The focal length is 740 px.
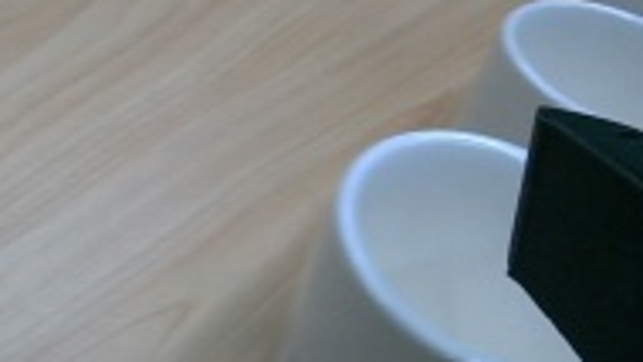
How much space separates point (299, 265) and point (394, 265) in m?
0.040

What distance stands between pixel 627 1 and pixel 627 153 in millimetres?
188

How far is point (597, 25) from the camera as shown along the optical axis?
23.2 centimetres

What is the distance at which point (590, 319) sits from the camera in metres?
0.093

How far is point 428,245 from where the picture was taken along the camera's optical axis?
0.193 metres

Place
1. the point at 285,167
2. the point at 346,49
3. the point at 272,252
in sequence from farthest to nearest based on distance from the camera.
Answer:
the point at 346,49
the point at 285,167
the point at 272,252

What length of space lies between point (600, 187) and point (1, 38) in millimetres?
235

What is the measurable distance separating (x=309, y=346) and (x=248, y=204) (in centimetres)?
8.3

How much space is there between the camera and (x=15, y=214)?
0.208m

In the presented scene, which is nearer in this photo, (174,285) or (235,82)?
(174,285)

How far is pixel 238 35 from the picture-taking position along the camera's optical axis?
0.982 ft

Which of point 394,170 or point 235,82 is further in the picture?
point 235,82

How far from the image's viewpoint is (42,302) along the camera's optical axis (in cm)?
19.1

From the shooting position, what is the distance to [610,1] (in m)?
0.265

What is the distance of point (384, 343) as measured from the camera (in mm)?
138

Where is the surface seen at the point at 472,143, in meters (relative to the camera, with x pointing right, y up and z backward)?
(0.034, 0.009, -0.179)

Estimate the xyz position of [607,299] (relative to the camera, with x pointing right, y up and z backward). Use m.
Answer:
(0.032, -0.014, -0.090)

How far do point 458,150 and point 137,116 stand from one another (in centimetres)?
12.1

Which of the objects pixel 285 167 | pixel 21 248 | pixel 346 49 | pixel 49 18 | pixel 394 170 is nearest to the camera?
pixel 394 170

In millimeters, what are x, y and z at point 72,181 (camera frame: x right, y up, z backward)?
(-79, 0, -223)

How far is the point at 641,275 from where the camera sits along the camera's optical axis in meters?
0.086

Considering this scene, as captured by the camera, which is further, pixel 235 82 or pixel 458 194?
pixel 235 82

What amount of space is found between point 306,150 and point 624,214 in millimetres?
179
